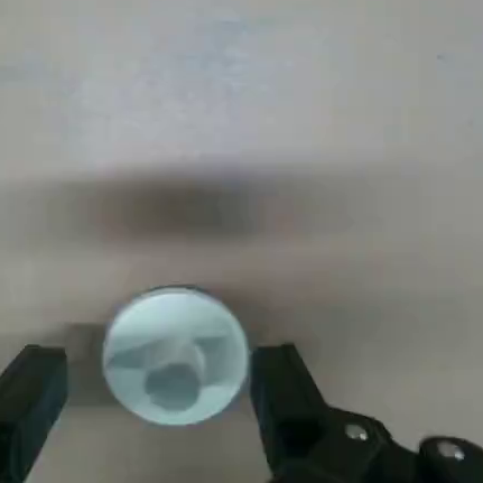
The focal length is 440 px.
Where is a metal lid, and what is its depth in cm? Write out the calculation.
Location: (175, 358)
Endpoints: (175, 287), (175, 425)
Apparent span = 425 - 287 = 138 px
Actual span ≈ 5.9 cm
Distance from the camera = focal length · actual span / apparent span = 440 · 5.9 / 138 = 18.8 cm
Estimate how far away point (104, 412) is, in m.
0.192
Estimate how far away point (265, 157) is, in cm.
17.6
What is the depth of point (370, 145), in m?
0.175
